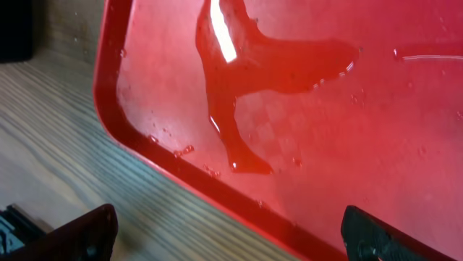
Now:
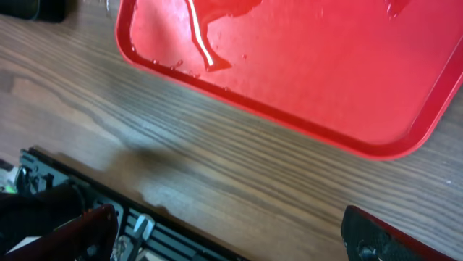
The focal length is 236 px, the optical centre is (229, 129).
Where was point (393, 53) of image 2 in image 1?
out of view
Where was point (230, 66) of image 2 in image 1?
[271, 171]
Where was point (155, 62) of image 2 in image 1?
[151, 140]
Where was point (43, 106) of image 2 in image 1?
[18, 161]
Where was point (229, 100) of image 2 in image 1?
[266, 229]
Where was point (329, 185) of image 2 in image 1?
out of view
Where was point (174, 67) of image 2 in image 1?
[180, 154]
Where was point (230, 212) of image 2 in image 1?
out of view
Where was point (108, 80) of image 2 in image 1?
[91, 148]
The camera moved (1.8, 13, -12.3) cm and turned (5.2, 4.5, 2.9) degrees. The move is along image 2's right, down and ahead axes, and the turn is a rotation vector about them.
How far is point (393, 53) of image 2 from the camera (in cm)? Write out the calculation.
In image 1: out of view, so can't triangulate
Estimated depth ~ 25.0 cm
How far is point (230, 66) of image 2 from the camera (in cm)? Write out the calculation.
In image 1: (271, 171)
Lens distortion: small
Corrected for the turn = (271, 171) rotated by (-5.2, -4.5, -2.9) degrees = (255, 191)
Shift in y = 191 - 66 = 125 px
Pixels from centre = 191 - 129 = 62 px
Depth = (focal length * move down - pixels from centre * move ahead) / shift = (236 * 13 - 62 * (-12.3)) / 125 = (3068 - (-762.6)) / 125 = 3830.6 / 125 = 30.6 cm
